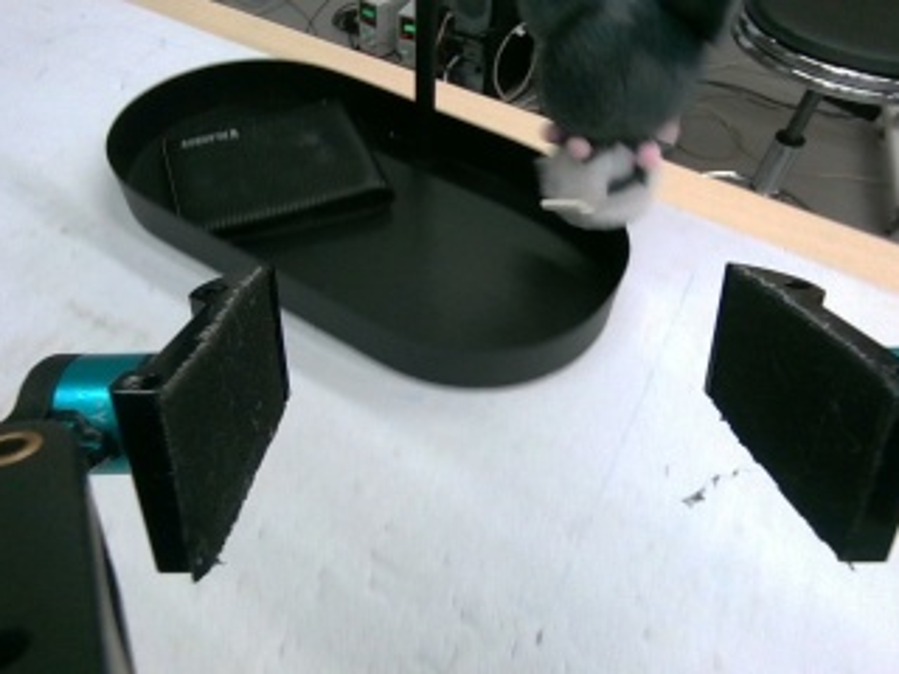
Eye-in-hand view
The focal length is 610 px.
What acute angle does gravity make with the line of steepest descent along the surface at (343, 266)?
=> 90 degrees
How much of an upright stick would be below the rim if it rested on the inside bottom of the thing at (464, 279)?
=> 2.7 centimetres
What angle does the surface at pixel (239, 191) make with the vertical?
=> 87 degrees
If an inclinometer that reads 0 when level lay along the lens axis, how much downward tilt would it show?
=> 50 degrees
